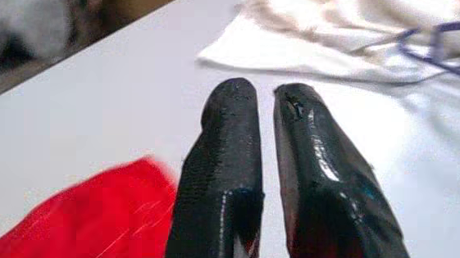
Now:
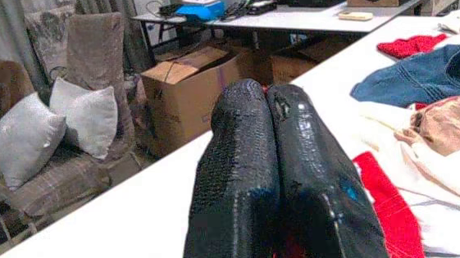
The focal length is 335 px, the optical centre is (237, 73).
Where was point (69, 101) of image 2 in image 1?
[8, 3]
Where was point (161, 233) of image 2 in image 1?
[114, 96]
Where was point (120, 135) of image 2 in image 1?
[74, 38]
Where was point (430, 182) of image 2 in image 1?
[397, 21]
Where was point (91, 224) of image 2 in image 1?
[35, 96]
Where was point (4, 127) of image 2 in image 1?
out of view
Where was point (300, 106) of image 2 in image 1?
on the gripper
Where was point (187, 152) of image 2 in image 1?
[140, 27]
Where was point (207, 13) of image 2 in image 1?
out of view
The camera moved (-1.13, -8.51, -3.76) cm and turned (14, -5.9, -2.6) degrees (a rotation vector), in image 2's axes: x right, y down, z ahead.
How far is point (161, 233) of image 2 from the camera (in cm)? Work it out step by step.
Match in image 1: (114, 96)
Lens distortion: small
With the camera's turn undone = (114, 96) rotated by (-14, 5.9, 2.6) degrees = (145, 174)
Shift in y = 174 - 233 = -59 px
Pixels from centre = 174 - 73 = 101 px
Depth = (focal length * move down - pixels from centre * move ahead) / shift = (335 * (-8.51) - 101 * (-3.76)) / (-59) = (-2850.85 - (-379.76)) / (-59) = -2471.09 / (-59) = 41.9 cm
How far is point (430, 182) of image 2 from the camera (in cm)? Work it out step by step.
Match in image 1: (397, 21)
Lens distortion: small
With the camera's turn undone = (397, 21) rotated by (-14, 5.9, 2.6) degrees = (441, 111)
Shift in y = 111 - 182 = -71 px
Pixels from centre = 111 - 73 = 38 px
Depth = (focal length * move down - pixels from centre * move ahead) / shift = (335 * (-8.51) - 38 * (-3.76)) / (-71) = (-2850.85 - (-142.88)) / (-71) = -2707.97 / (-71) = 38.1 cm
